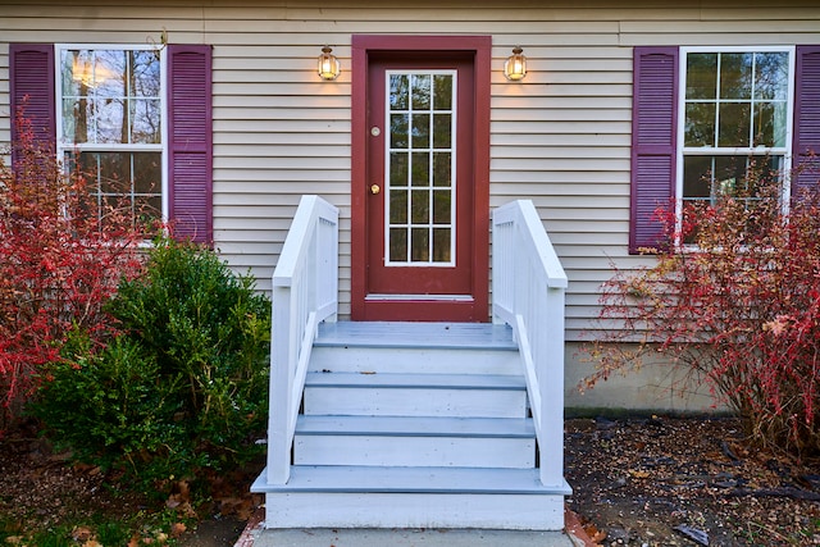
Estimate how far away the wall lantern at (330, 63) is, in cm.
432.8
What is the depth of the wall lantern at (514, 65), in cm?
432.8
